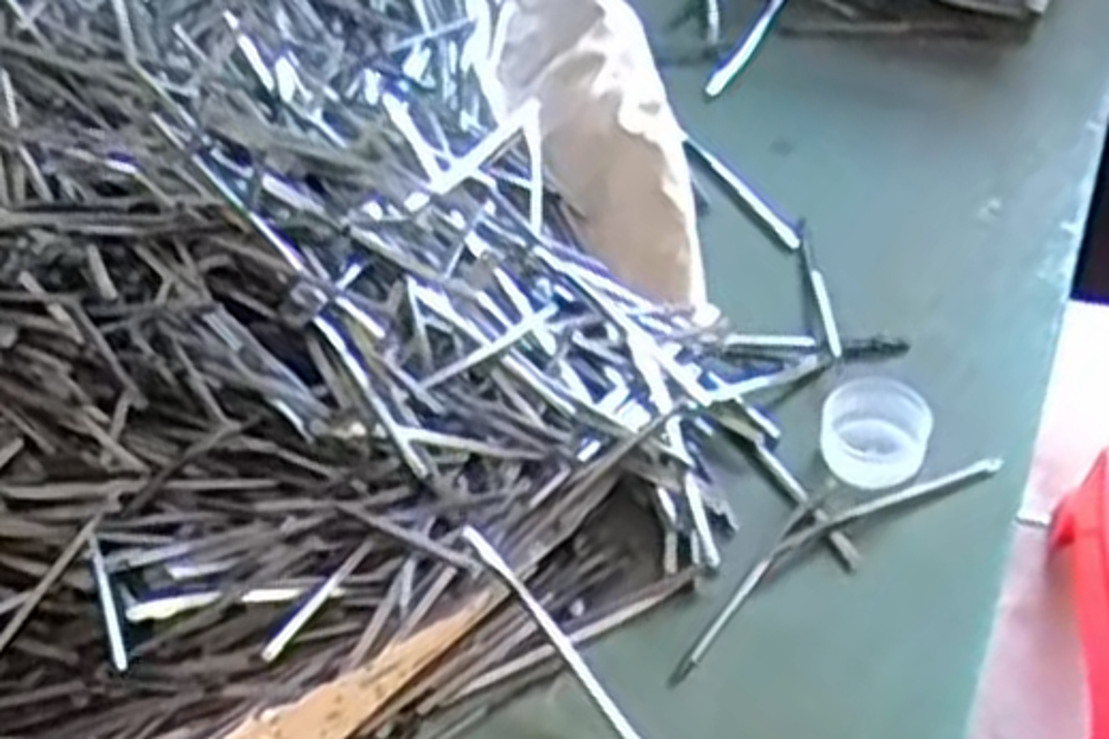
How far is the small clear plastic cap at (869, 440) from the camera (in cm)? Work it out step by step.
Edge pixels: (875, 373), (875, 492)
True span: about 4.6 cm
Span in the image = 492 - 373 = 119 px
Focal length: about 1540 px
Distance = focal length * true span / span in the image = 1540 * 4.6 / 119 = 59.5 cm
